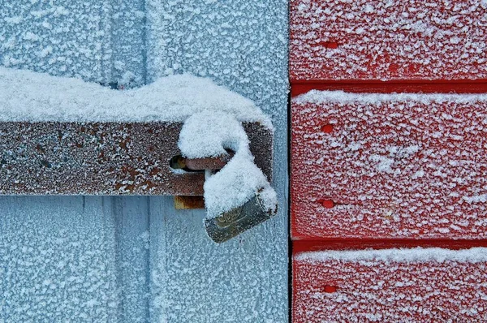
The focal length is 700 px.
Checking pixel x=418, y=154 against pixel x=234, y=174, the one with less depth is pixel x=234, y=174.
The photo places the snow-covered padlock at a depth of 51.9 cm.
The camera's distance to pixel x=295, y=24 comes out to 60.6 cm.
Pixel x=480, y=135 lies at roughly 61.1 cm from the camera.
The 3D distance between pixel x=480, y=135 and the snow-covered padlock seen at x=234, y=180 comes to 23.5 cm.
